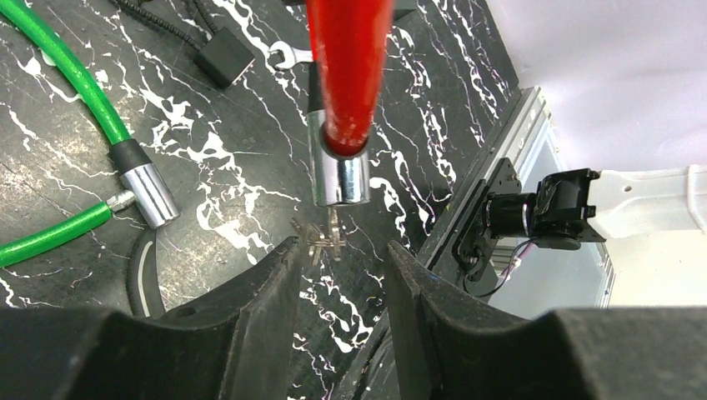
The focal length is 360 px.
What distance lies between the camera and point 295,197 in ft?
1.064

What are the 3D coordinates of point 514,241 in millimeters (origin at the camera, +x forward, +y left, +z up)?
(568, -266, -60)

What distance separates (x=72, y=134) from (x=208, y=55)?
0.103m

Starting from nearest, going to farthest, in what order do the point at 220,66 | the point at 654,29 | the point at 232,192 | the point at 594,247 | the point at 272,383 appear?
the point at 272,383 → the point at 220,66 → the point at 232,192 → the point at 654,29 → the point at 594,247

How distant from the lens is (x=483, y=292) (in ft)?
1.685

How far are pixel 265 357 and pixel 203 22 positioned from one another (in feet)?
0.908

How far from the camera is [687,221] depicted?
13.25 inches

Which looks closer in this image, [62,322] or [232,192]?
[62,322]

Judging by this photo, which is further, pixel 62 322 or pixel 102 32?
pixel 102 32

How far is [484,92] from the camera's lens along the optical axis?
54.2 cm

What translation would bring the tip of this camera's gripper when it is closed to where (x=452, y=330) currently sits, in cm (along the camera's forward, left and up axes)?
(-9.3, -1.9, -0.2)

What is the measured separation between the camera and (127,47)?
24.4 centimetres

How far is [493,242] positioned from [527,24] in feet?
1.184

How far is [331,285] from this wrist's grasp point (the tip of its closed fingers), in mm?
207

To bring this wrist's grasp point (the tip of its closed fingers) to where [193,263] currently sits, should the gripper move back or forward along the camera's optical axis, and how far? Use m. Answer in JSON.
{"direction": "forward", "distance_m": 0.117}

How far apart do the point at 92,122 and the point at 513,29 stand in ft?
1.995

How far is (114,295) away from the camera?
234mm

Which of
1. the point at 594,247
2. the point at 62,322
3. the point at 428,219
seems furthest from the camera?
the point at 594,247

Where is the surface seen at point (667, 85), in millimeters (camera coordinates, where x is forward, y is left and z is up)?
(541, -488, 180)

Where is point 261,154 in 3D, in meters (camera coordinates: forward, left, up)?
(0.305, 0.072, 0.041)

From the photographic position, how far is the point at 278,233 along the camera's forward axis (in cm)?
31.2

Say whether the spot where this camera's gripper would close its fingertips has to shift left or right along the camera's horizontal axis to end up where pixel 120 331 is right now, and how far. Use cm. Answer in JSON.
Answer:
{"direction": "left", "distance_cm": 2.0}

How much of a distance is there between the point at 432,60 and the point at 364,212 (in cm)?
23.0

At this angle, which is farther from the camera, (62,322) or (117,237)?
(117,237)

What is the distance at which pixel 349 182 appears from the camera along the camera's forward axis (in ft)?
0.469

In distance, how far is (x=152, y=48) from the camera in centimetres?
25.3

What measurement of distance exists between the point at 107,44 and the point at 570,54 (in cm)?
64.3
